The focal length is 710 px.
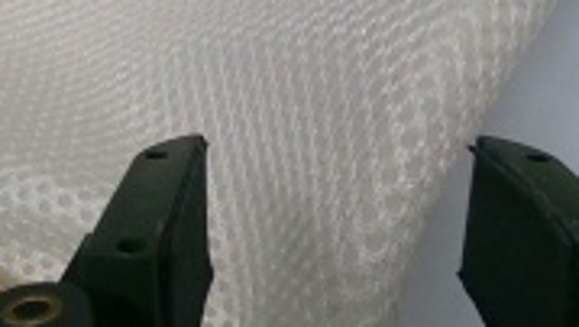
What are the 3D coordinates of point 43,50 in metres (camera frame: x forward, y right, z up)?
(0.181, -0.063, 0.029)

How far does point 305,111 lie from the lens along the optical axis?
0.13m

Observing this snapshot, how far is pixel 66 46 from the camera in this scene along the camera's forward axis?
181 mm

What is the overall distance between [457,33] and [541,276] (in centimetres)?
5.5

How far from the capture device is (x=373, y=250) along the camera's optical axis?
0.10 meters

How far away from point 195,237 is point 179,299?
15 millimetres

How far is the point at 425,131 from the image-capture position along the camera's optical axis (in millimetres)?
108

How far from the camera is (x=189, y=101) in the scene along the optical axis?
15.3 cm

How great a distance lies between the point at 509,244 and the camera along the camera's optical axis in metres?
0.09

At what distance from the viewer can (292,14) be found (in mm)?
157

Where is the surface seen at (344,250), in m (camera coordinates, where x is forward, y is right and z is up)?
(0.103, 0.008, -0.013)

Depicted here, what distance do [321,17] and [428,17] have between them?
0.03 metres

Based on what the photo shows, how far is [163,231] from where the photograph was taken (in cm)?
7.7

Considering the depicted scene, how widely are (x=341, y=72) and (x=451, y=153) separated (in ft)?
0.09

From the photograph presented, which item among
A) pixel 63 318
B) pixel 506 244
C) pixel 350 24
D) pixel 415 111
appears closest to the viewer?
pixel 63 318

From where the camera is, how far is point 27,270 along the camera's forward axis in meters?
0.14

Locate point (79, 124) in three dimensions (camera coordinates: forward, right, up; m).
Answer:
(0.160, -0.048, 0.009)

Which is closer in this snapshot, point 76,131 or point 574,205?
point 574,205

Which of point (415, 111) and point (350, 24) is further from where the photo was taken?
point (350, 24)

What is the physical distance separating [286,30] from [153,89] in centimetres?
3.4

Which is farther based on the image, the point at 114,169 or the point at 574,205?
the point at 114,169

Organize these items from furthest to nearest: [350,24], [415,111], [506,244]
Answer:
[350,24], [415,111], [506,244]
